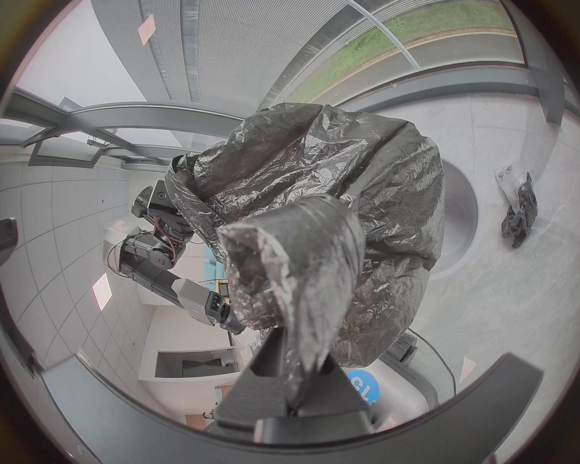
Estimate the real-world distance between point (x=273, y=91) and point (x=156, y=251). around 85.2 cm
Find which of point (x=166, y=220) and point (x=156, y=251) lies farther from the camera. point (x=156, y=251)
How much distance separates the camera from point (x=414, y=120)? around 36.8 cm
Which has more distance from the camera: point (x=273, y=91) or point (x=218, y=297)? point (x=273, y=91)
